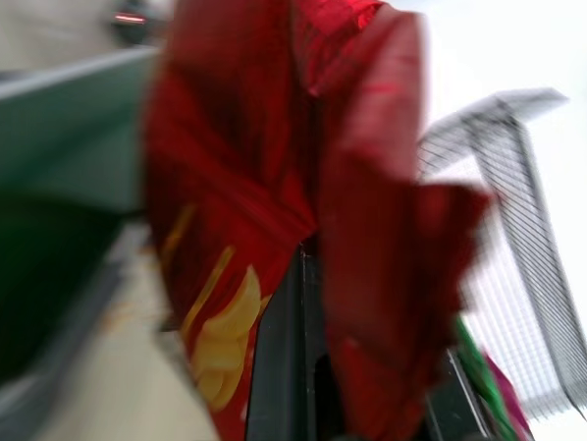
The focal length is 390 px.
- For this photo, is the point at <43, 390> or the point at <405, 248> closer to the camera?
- the point at <405, 248>
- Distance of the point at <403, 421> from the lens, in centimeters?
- 6.7 centimetres
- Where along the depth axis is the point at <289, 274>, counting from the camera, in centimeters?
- 9.0 centimetres
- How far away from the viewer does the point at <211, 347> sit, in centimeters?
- 12.1 centimetres
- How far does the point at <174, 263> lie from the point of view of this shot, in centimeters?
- 13.6 centimetres
